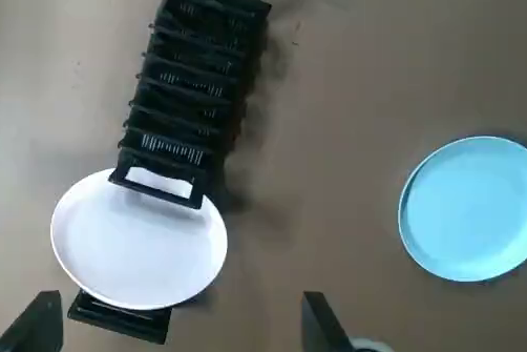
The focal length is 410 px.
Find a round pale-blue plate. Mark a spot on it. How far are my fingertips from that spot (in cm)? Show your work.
Where the fingertips would meet: pixel (184, 295), depth ≈ 15.6 cm
Round pale-blue plate: pixel (470, 201), depth ≈ 50.2 cm
Forward = object depth - fingertip depth = 50.2 - 15.6 = 34.6 cm
Right of the fingertips ≈ 33.7 cm
Down from the fingertips ≈ 0.5 cm
Total distance = √(forward² + right² + down²) = √(34.6² + 33.7² + 0.5²) = 48.3 cm
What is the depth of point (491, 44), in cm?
46.8
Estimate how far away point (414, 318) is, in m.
0.54
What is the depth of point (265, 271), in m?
0.53
